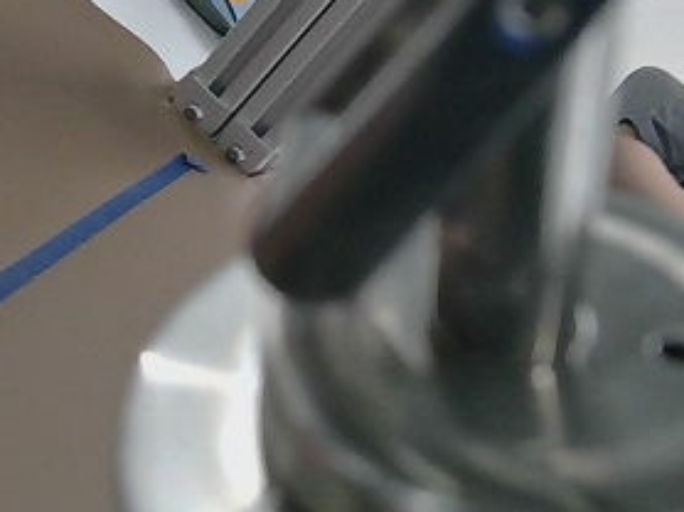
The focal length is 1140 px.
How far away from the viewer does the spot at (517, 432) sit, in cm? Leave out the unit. 10.5
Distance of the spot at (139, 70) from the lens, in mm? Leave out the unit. 638
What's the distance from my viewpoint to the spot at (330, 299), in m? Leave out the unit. 0.106
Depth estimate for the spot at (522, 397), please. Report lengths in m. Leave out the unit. 0.109
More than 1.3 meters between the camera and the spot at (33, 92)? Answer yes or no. no
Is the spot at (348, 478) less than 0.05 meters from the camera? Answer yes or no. no
